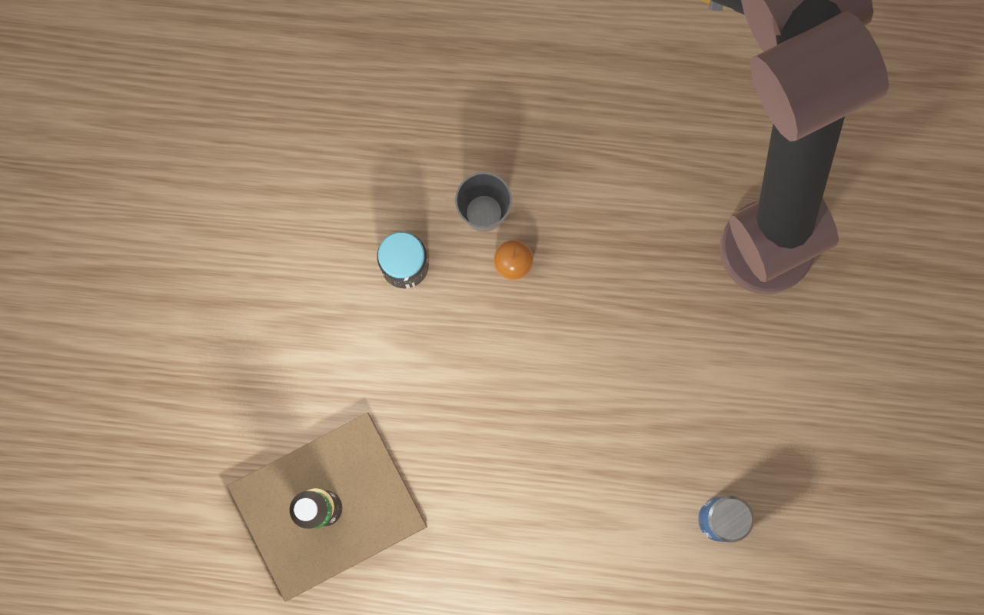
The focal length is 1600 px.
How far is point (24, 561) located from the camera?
2.399 m

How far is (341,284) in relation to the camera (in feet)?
8.053

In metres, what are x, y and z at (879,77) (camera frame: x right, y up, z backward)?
(0.435, 0.259, -1.792)

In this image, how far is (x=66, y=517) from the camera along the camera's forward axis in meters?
2.408

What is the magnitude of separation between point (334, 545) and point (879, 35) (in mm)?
1157

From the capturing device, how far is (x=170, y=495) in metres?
2.412

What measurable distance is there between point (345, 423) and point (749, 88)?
0.815 meters

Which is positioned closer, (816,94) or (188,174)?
(816,94)

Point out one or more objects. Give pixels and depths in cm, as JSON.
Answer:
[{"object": "cup", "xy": [483, 201], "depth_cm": 246.7}, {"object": "can", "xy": [726, 519], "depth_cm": 228.4}]

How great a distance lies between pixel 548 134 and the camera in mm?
2485

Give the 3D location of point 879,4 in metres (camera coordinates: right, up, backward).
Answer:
(0.611, 0.476, -2.512)

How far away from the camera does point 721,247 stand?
7.998 ft

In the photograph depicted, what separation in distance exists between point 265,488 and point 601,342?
21.78 inches

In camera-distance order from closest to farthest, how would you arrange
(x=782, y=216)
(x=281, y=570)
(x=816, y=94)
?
(x=816, y=94) < (x=782, y=216) < (x=281, y=570)

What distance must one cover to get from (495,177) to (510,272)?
0.482 ft

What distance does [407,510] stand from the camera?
2.376 metres

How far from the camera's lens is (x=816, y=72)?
1.778 meters

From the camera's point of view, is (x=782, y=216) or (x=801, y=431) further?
(x=801, y=431)
